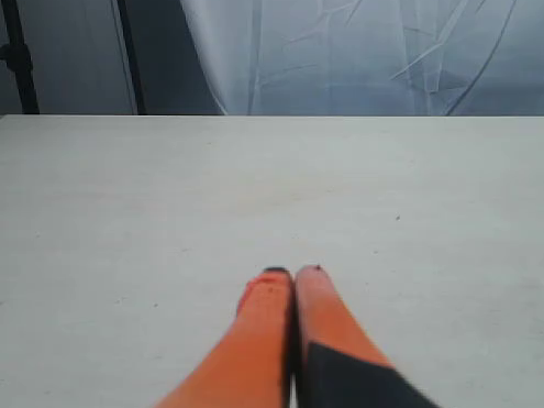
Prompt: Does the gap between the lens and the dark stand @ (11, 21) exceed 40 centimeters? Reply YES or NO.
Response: YES

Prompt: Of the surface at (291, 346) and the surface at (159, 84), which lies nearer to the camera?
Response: the surface at (291, 346)

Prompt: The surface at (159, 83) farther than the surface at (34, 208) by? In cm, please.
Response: 58.2 centimeters

